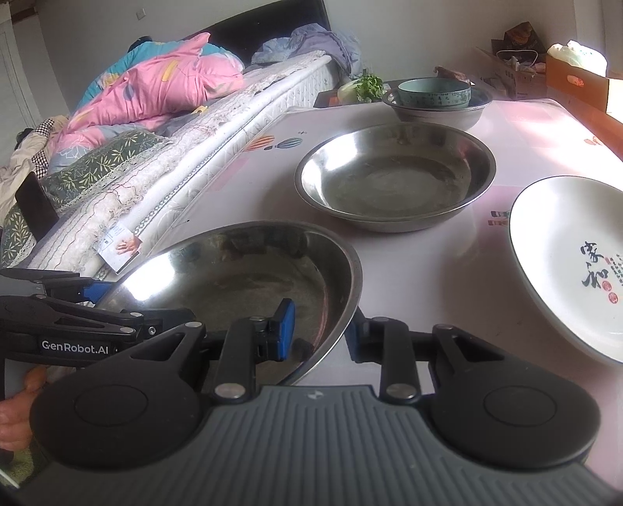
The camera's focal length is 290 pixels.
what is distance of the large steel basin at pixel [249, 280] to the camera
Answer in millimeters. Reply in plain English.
I'd estimate 200 millimeters.
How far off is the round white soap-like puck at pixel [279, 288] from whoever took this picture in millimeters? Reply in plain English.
There isn't a round white soap-like puck in this view.
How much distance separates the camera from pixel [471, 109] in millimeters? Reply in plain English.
About 327 millimeters.
